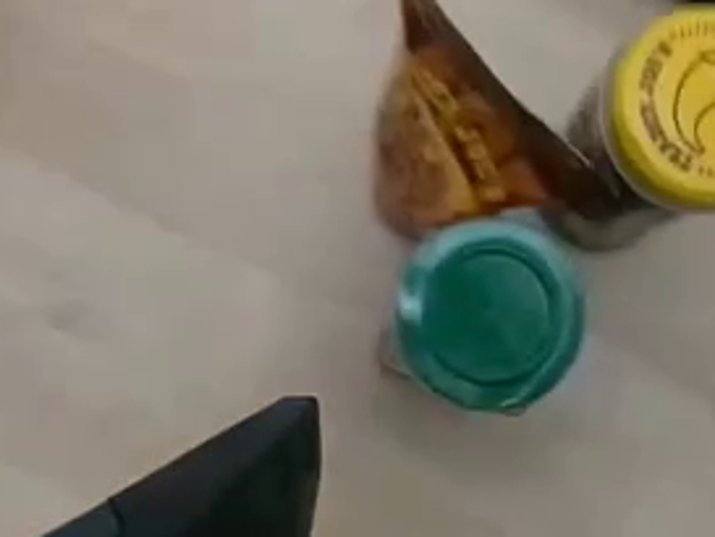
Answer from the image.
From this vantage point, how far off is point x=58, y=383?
296 mm.

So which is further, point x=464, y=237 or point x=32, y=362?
That's point x=32, y=362.

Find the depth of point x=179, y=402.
Somewhere near 295 mm.

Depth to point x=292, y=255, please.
About 300 mm from the camera.

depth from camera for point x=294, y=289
Its depth is about 299 mm.

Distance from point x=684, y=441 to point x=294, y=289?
I get 148 mm.

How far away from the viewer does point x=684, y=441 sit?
Point x=684, y=441 sits about 290 mm away.

